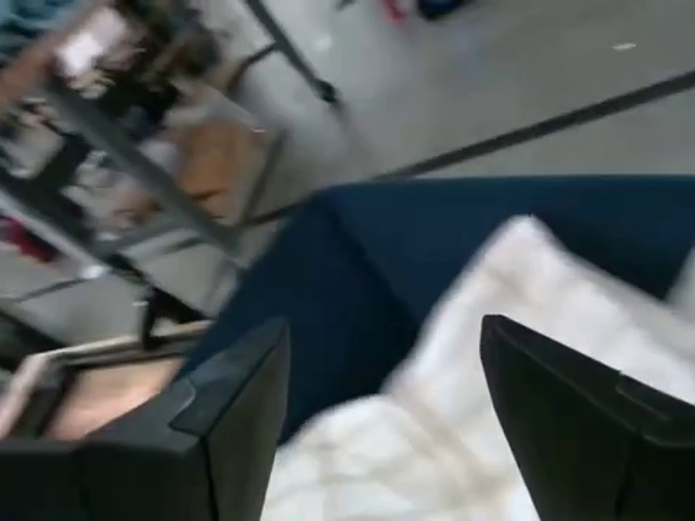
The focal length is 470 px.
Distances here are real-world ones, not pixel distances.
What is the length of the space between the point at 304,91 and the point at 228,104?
0.905 m

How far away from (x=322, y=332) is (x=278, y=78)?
3.026m

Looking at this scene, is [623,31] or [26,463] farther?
[623,31]

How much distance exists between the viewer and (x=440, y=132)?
178.8 cm

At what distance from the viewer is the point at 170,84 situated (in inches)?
86.71

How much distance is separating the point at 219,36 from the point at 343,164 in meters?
1.138

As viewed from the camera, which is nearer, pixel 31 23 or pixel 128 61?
pixel 31 23

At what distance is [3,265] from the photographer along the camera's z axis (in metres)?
3.518

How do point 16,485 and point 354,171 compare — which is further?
point 354,171

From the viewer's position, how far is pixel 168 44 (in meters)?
2.329

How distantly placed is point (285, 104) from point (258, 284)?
2650 millimetres

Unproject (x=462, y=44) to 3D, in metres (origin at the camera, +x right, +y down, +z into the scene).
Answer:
(0.519, -0.976, 2.111)

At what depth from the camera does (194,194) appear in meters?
1.625

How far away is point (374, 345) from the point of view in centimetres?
35.5

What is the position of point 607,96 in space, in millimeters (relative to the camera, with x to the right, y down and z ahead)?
(789, -499, 1419)

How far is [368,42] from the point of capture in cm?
270.9

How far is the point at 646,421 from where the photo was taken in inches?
2.38

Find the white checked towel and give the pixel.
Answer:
(464, 391)
